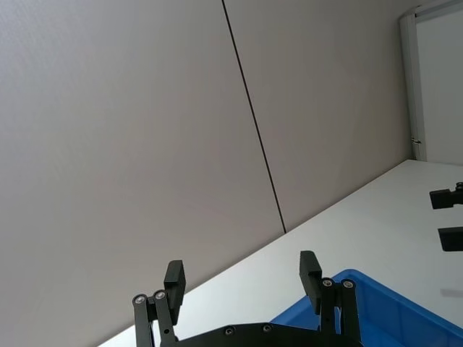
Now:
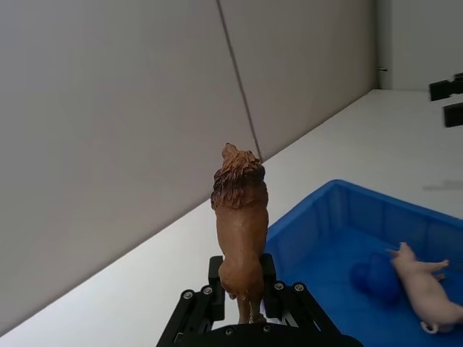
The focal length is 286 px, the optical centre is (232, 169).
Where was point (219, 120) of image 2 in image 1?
[243, 192]
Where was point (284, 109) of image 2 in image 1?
[309, 181]
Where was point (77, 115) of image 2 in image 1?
[113, 189]
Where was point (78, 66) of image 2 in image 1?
[118, 148]
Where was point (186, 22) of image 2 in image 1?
[215, 107]
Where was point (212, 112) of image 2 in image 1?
[236, 185]
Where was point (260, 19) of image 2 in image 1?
[286, 100]
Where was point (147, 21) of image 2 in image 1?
[181, 108]
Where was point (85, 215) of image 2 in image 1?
[109, 279]
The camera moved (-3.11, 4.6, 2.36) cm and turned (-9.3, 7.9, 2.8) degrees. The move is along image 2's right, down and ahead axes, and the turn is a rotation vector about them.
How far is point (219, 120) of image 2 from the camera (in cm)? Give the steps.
Same point in image 1: (243, 192)
Lens distortion: small
Corrected for the turn = (243, 192) rotated by (9.3, -7.9, -2.8) degrees = (203, 146)
Shift in y = 146 - 120 = 26 px
Pixels from centre = 146 - 169 = -23 px
Depth = (focal length * move down - pixels from centre * move ahead) / shift = (286 * 4.6 - (-23) * 2.36) / 26 = (1315.6 - (-54.28)) / 26 = 1369.88 / 26 = 52.7 cm
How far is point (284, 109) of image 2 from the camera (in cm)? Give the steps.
Same point in image 1: (309, 181)
Lens distortion: small
Corrected for the turn = (309, 181) rotated by (9.3, -7.9, -2.8) degrees = (268, 132)
Shift in y = 132 - 109 = 23 px
Pixels from centre = 132 - 169 = -37 px
Depth = (focal length * move down - pixels from centre * move ahead) / shift = (286 * 4.6 - (-37) * 2.36) / 23 = (1315.6 - (-87.32)) / 23 = 1402.92 / 23 = 61.0 cm
